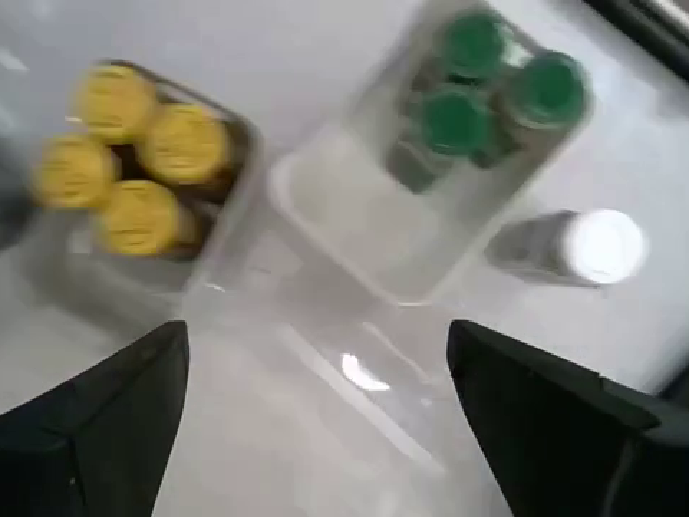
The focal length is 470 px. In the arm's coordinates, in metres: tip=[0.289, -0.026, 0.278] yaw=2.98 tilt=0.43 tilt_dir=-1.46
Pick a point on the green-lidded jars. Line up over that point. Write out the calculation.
Green-lidded jars: at (457, 121)
Where the gripper would land: (333, 299)
Gap right in the image ≈ 0.074 m
Gap up in the image ≈ 0.109 m
Image right, in the arm's axes = (cos(yaw), sin(yaw)) = (cos(2.98), sin(2.98)) = (-0.987, 0.161)
Image up, in the arm's axes = (-sin(yaw), cos(yaw)) = (-0.161, -0.987)
Move = gap right × image right + gap up × image up = 0.074 × (-0.987, 0.161) + 0.109 × (-0.161, -0.987) = (-0.091, -0.096) m
Goal = tip + move = (0.289, -0.026) + (-0.091, -0.096) = (0.198, -0.122) m
Distance to move = √((-0.091)² + (-0.096)²) = 0.132 m
Lined up to begin with (within 0.02 m)? 0.132 ≥ 0.02, so no
